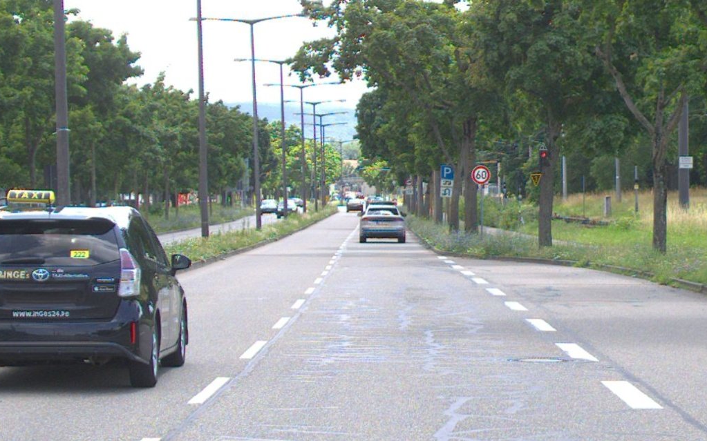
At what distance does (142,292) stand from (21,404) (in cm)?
131

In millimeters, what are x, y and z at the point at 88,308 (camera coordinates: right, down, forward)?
(-2089, 691, 18754)

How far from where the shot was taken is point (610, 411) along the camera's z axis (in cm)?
1821

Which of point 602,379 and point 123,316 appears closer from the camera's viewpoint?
point 123,316

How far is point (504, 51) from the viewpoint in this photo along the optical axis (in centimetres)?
6673

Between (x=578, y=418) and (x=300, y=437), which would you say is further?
(x=578, y=418)

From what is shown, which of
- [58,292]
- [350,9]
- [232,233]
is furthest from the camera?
[350,9]

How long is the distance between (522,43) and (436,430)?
50232 mm

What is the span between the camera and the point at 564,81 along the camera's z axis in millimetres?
68609

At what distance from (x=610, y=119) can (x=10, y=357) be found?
48831 mm

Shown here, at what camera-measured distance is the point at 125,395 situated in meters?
19.3

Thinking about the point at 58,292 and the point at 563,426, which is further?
the point at 58,292

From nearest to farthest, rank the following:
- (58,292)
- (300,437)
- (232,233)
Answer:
(300,437)
(58,292)
(232,233)

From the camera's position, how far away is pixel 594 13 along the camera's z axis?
5778cm

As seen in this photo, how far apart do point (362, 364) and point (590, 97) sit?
151ft

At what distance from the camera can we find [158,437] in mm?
15948

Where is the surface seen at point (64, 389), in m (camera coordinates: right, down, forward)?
(-2.45, 1.42, 20.14)

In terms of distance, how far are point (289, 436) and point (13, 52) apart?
63.1 meters

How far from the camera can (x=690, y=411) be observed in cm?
1827

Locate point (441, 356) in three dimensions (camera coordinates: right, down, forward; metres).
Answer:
(0.92, 1.40, 24.54)

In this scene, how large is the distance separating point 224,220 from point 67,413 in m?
57.0

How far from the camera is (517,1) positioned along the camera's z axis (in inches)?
2622

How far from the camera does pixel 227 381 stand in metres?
21.0
